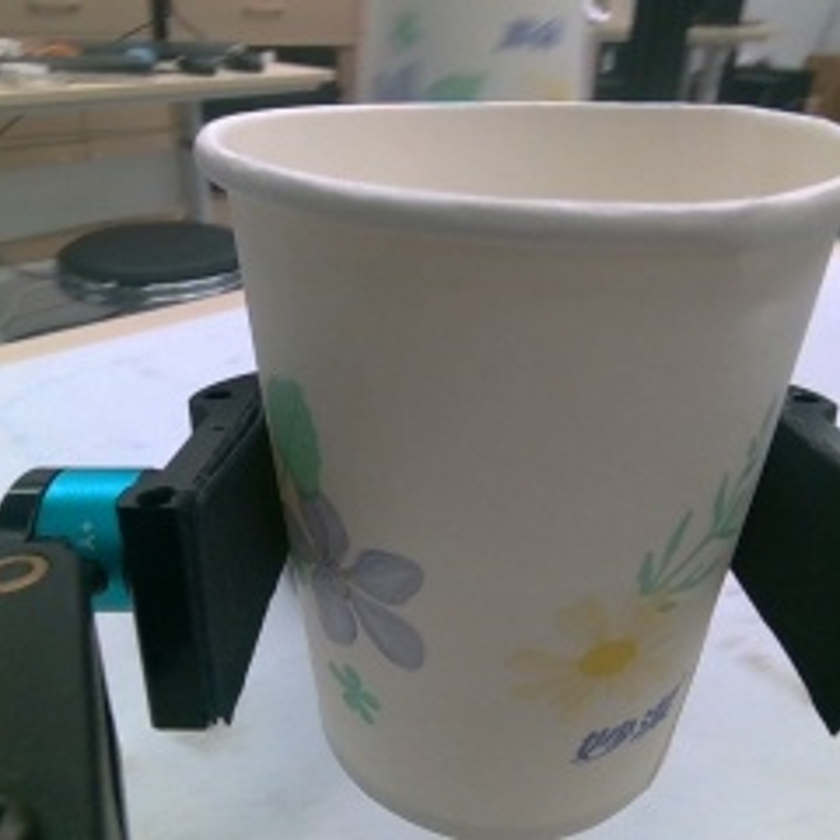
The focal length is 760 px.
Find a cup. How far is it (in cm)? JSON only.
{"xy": [446, 50], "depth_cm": 17.4}
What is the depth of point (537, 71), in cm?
17.8
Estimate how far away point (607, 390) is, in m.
0.061
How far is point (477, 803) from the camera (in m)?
0.088
